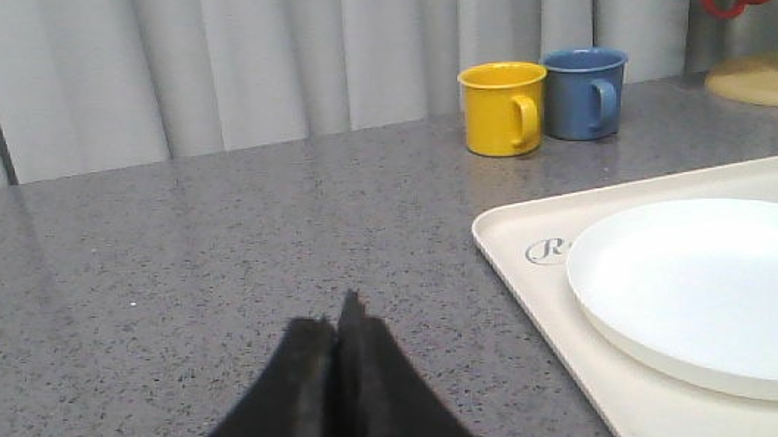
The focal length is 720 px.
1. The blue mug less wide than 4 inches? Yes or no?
Yes.
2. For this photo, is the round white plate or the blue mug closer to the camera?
The round white plate.
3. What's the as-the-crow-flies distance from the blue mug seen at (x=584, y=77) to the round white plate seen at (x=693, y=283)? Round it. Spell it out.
Ten inches.
